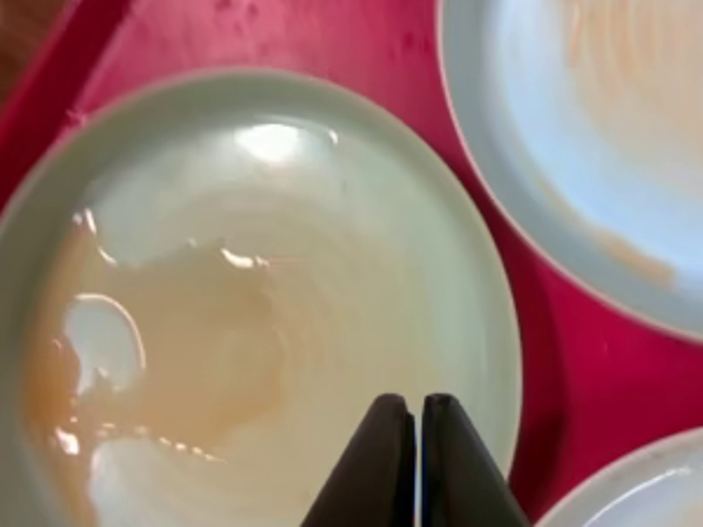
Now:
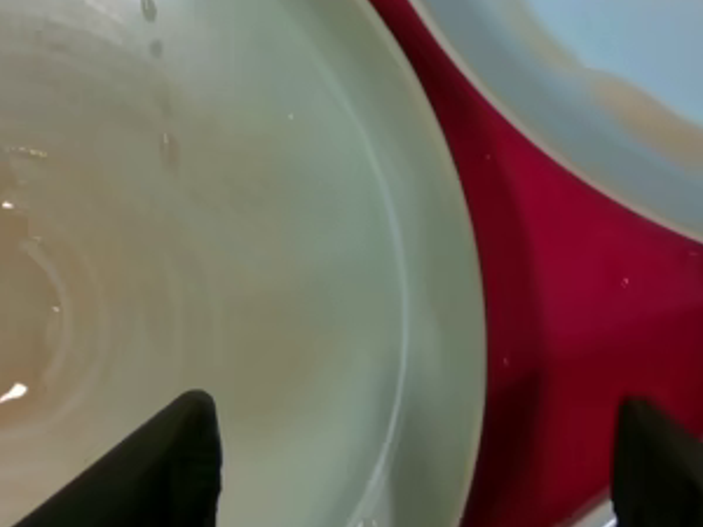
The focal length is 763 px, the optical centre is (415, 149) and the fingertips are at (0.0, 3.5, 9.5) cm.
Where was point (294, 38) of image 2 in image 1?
[423, 206]
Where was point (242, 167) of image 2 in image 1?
[391, 276]
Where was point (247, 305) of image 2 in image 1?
[389, 355]
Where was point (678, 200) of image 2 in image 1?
[640, 301]
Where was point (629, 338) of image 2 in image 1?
[618, 392]
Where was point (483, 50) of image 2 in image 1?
[526, 213]
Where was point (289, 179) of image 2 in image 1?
[417, 283]
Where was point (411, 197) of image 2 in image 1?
[481, 293]
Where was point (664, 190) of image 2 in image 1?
[632, 296]
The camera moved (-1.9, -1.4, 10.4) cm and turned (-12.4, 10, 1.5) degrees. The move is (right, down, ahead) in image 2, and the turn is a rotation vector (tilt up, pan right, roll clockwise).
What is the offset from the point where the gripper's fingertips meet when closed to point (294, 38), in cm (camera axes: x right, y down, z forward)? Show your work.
Same point in image 1: (423, 206)
Lens distortion: small
With the camera's turn undone = (423, 206) rotated by (12.4, -10, -1.5) degrees = (287, 41)
Disparity in x = 287 - 294 = -7 px, too small to triangulate
Depth ≈ 13.7 cm
Right of the camera = (x - centre x) × depth / focal length = (294 - 415) × 13.7 / 763 = -2.2 cm
Down from the camera = (y - centre y) × depth / focal length = (38 - 149) × 13.7 / 763 = -2.0 cm
From the fingertips = (right, down, depth) - fingertips = (-2.2, -2.0, 13.7) - (0.0, 3.5, 9.5) = (-2.2, -5.5, 4.2) cm
Between the fingers? no
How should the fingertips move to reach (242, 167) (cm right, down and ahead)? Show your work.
Same point in image 1: (391, 276)
Lens distortion: small
With the camera's turn undone = (391, 276) rotated by (12.4, -10, -1.5) degrees = (257, 113)
Disparity in y = 113 - 167 = -54 px
Pixels from centre = 113 - 149 = -36 px
Depth = (focal length × move down - pixels from centre × move ahead) / disparity = (763 × (-1.4) - (-36) × 10.4) / (-54) = (-1068.2 - (-374.4)) / (-54) = -693.8 / (-54) = 12.8 cm
Right of the camera = (x - centre x) × depth / focal length = (242 - 415) × 12.8 / 763 = -2.9 cm
Down from the camera = (y - centre y) × depth / focal length = (167 - 149) × 12.8 / 763 = 0.3 cm
From the fingertips = (right, down, depth) - fingertips = (-2.9, 0.3, 12.8) - (0.0, 3.5, 9.5) = (-2.9, -3.2, 3.3) cm
Between the fingers? no
